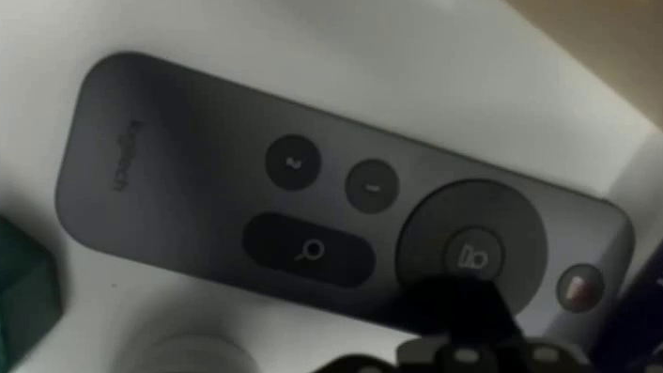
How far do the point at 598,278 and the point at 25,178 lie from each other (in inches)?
5.69

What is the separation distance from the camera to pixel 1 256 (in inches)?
5.60

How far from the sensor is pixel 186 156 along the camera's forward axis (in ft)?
0.536

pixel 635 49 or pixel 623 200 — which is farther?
pixel 623 200

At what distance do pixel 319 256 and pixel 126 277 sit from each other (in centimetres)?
4.8

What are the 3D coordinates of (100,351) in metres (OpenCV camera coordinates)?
(-0.058, 0.041, 0.170)

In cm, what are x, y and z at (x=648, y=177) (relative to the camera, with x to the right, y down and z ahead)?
(8.4, -0.2, 18.3)

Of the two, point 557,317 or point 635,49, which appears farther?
point 557,317

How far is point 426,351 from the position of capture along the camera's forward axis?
0.470ft

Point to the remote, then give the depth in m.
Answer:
(331, 199), 0.168 m

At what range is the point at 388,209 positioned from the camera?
0.558 feet

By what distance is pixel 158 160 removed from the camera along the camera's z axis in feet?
0.533

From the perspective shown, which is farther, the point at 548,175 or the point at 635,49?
the point at 548,175

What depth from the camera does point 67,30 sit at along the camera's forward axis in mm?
161

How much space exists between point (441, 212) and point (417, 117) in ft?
0.080

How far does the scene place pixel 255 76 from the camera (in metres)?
0.167

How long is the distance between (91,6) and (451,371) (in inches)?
4.46

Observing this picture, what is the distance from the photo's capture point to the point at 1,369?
0.126 metres
